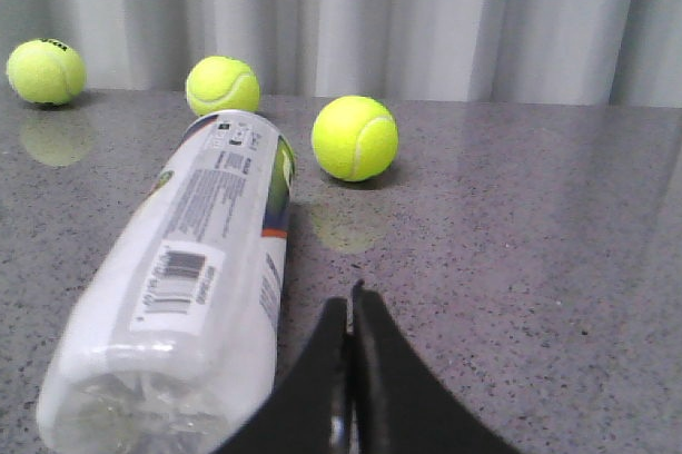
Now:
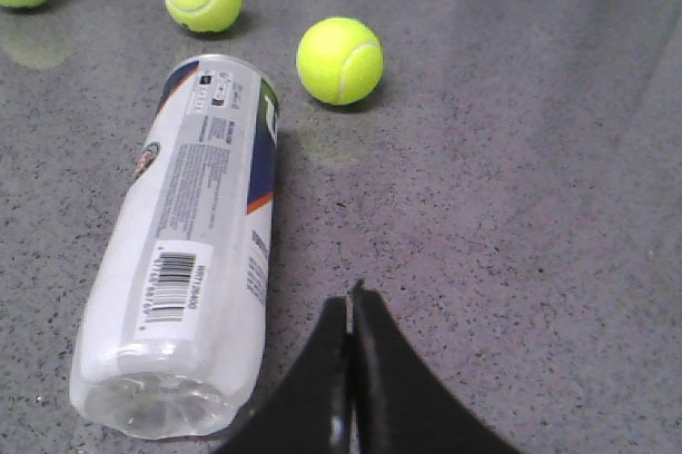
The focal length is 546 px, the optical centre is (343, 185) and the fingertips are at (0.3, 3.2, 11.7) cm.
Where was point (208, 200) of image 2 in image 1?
[222, 214]
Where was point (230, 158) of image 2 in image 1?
[246, 185]
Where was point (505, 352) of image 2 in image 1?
[555, 415]
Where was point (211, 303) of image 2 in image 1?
[222, 303]
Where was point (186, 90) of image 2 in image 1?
[204, 134]
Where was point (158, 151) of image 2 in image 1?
[171, 176]
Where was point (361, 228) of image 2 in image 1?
[378, 288]
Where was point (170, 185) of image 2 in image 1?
[182, 198]
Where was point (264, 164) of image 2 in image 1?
[279, 206]
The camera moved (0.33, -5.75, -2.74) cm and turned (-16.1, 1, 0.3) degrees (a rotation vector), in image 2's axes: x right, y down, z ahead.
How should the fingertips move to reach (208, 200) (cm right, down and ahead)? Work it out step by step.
In image 1: (222, 214)
Lens distortion: small
Without the rotation = (222, 214) rotated by (16.1, -1, -0.3) degrees = (208, 59)
Disparity in y = 59 − 200 = -141 px
Pixels from centre = 59 − 185 = -126 px
Depth = (focal length × move down − pixels from centre × move ahead) / disparity = (546 × (-5.75) − (-126) × (-2.74)) / (-141) = (-3139.5 − 345.24) / (-141) = -3484.74 / (-141) = 24.7 cm
Right of the camera = (x − centre x) × depth / focal length = (208 − 343) × 24.7 / 546 = -6.1 cm
Down from the camera = (y − centre y) × depth / focal length = (200 − 185) × 24.7 / 546 = 0.7 cm
From the fingertips = (right, down, depth) − fingertips = (-6.1, 0.7, 24.7) − (0.3, 3.2, 11.7) = (-6.4, -2.5, 13.0) cm
Is that point where the fingertips would close? no
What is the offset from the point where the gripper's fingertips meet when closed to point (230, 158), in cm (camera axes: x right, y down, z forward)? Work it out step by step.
In image 1: (246, 185)
Lens distortion: small
Without the rotation = (246, 185) rotated by (16.1, -1, -0.3) degrees = (231, 28)
Disparity in y = 28 − 158 = -130 px
Pixels from centre = 28 − 185 = -157 px
Depth = (focal length × move down − pixels from centre × move ahead) / disparity = (546 × (-5.75) − (-157) × (-2.74)) / (-130) = (-3139.5 − 430.18) / (-130) = -3569.68 / (-130) = 27.5 cm
Right of the camera = (x − centre x) × depth / focal length = (230 − 343) × 27.5 / 546 = -5.7 cm
Down from the camera = (y − centre y) × depth / focal length = (158 − 185) × 27.5 / 546 = -1.4 cm
From the fingertips = (right, down, depth) − fingertips = (-5.7, -1.4, 27.5) − (0.3, 3.2, 11.7) = (-6.0, -4.6, 15.8) cm
Is that point where the fingertips would close? no
